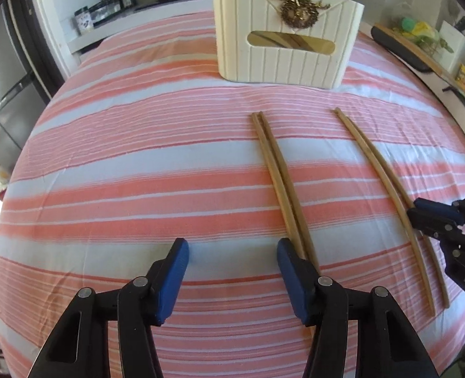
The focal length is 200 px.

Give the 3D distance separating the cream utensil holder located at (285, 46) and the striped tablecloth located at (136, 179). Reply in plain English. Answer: Best guess: 19.3 centimeters.
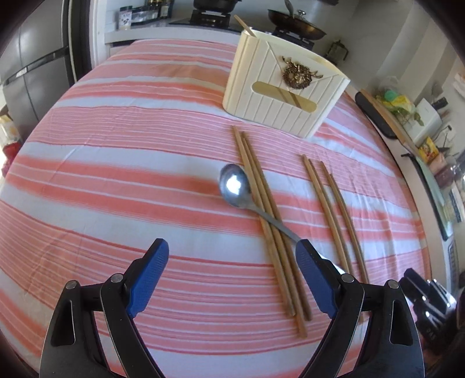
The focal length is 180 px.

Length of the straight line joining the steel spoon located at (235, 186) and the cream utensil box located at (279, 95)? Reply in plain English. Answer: About 15.0 centimeters.
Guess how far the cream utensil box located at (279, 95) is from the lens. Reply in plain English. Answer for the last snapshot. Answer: Estimated at 21.1 centimeters.
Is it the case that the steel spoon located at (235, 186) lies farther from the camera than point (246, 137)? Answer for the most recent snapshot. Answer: no
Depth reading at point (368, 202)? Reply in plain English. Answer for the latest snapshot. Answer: The camera is 23.5 centimeters from point (368, 202).
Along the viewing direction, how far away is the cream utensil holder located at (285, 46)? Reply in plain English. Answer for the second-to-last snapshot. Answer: Somewhere near 16.4 centimeters.
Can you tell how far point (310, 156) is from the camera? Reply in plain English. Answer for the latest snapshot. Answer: Roughly 24.6 centimeters.
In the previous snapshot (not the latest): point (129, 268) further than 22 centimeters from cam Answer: no
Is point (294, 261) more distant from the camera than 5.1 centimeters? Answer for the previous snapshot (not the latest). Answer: yes
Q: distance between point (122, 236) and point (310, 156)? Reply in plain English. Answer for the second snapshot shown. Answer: My estimate is 25.8 centimeters.
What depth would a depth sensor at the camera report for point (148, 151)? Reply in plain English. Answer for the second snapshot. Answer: Depth: 18.2 centimeters.
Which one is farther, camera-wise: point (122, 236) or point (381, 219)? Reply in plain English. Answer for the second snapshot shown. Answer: Probably point (381, 219).
